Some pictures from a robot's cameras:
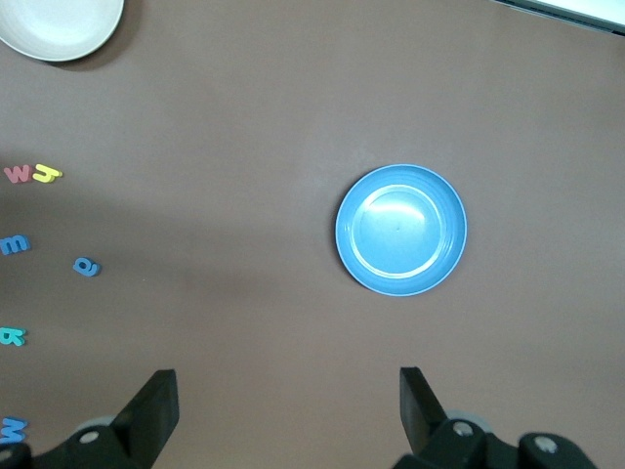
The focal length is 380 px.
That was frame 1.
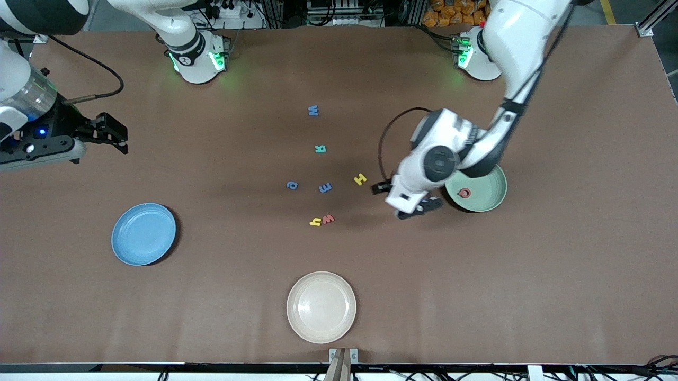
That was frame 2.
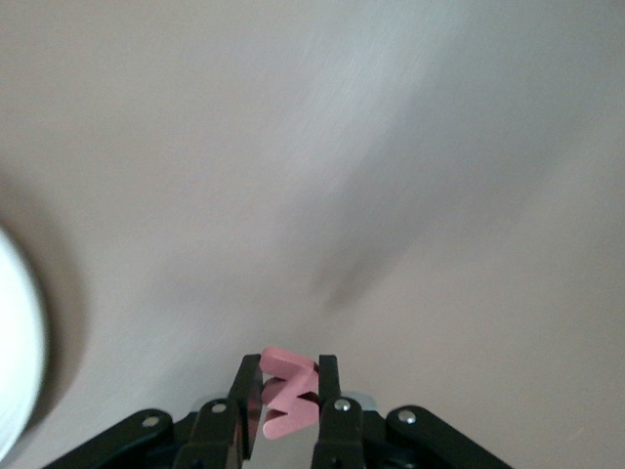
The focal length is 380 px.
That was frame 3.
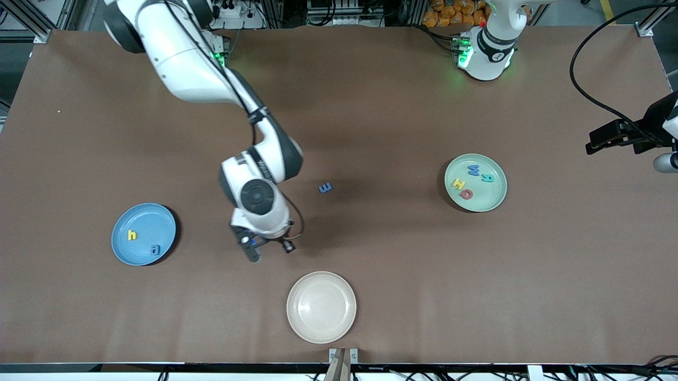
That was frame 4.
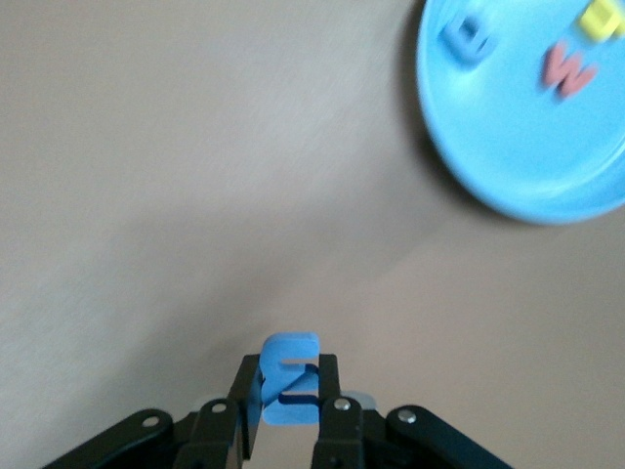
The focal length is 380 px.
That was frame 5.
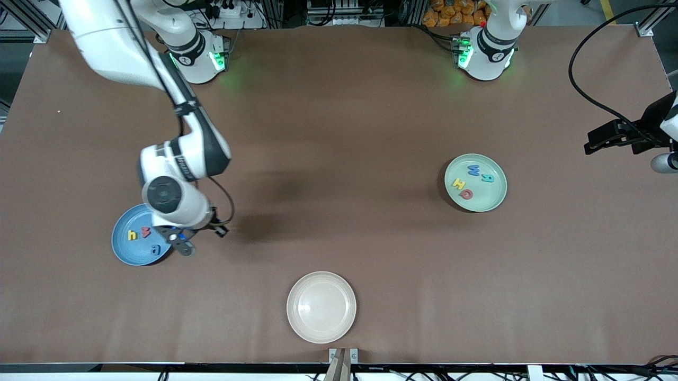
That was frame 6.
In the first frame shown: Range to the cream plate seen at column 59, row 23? 53.3 centimeters
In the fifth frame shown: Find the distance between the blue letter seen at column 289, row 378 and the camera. 14.7 centimeters
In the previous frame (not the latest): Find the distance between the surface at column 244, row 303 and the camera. 24.6 centimeters
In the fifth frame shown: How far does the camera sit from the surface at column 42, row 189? 22.1 centimeters
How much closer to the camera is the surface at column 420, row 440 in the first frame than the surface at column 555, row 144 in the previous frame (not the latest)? 13.4 centimeters
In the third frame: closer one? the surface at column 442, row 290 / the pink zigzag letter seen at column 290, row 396 The pink zigzag letter seen at column 290, row 396
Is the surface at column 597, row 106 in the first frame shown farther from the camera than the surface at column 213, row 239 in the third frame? Yes
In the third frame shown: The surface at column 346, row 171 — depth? 22.7 centimeters
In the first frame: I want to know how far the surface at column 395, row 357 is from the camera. 60.1 centimeters
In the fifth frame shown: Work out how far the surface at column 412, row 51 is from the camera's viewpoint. 24.0 centimeters
